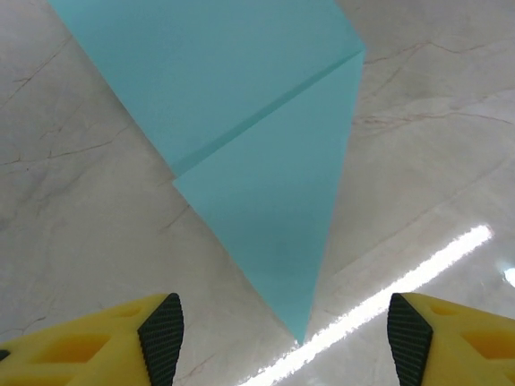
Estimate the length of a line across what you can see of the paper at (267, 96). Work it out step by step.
Physical size ≈ 11.1 cm
Endpoints: (169, 165), (356, 36)
Apparent size = √((356 − 169)² + (165 − 36)²) = 227 px
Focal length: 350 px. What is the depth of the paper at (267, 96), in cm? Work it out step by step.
Distance from the camera = focal length × physical size / apparent size = 350 × 11.1 / 227 = 17.1 cm
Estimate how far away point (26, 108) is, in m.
0.169
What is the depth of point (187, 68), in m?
0.171
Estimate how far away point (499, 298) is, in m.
0.167
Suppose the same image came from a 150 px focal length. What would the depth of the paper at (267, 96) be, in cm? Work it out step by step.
Distance from the camera = focal length × physical size / apparent size = 150 × 11.1 / 227 = 7.3 cm
